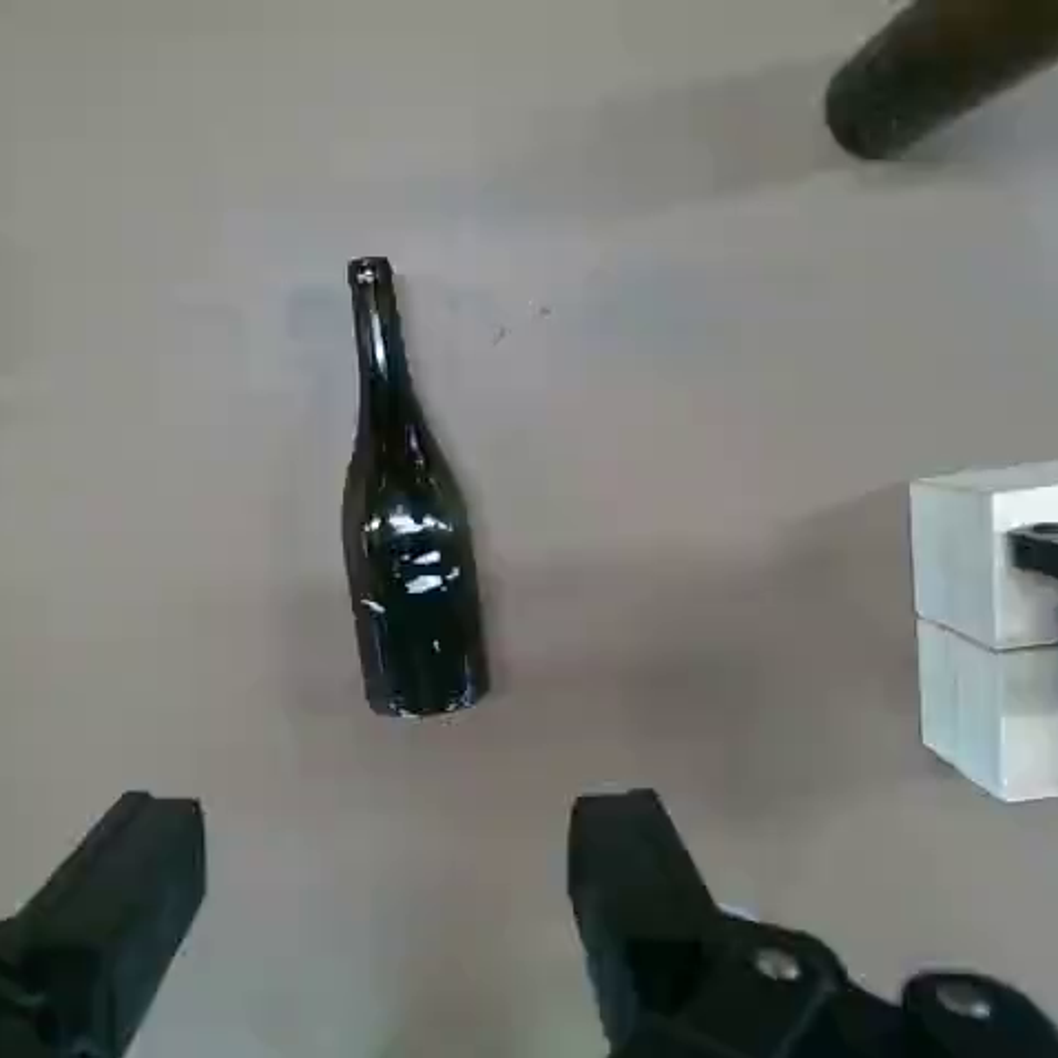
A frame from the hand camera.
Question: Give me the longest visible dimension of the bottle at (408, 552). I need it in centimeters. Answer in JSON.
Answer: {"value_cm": 29.0}

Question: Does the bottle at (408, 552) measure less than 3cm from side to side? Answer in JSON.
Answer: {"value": false}

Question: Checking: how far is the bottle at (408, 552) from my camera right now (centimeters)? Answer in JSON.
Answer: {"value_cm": 53.3}

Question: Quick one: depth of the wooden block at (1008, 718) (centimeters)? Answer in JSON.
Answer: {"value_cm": 52.5}

